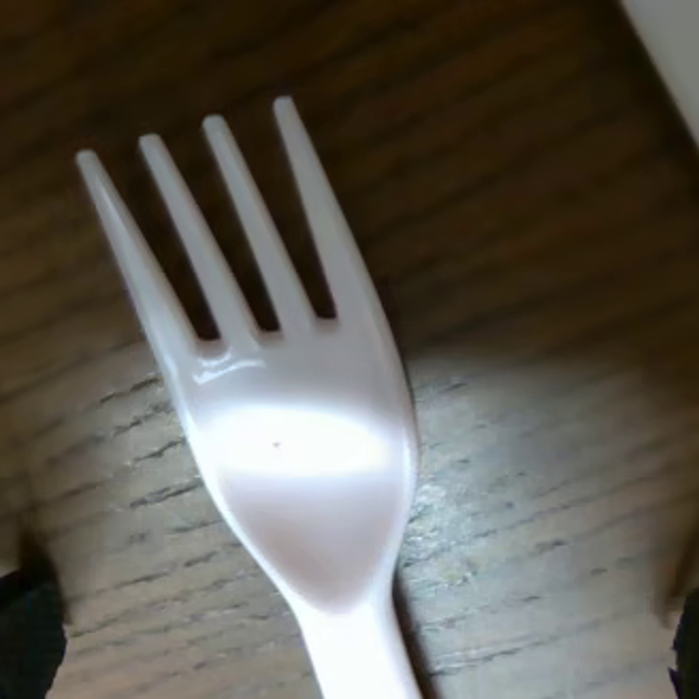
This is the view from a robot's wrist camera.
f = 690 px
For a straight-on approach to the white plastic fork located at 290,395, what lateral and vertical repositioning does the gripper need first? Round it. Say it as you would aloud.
Left: one centimetre, up: four centimetres.

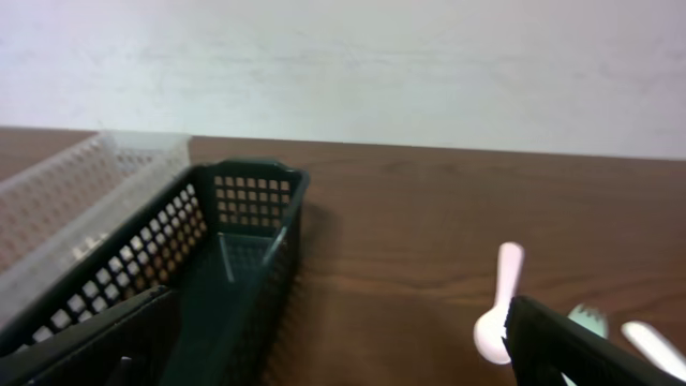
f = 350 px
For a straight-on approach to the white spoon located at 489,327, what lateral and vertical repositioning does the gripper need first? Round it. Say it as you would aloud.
Right: twelve centimetres, down: fifteen centimetres.

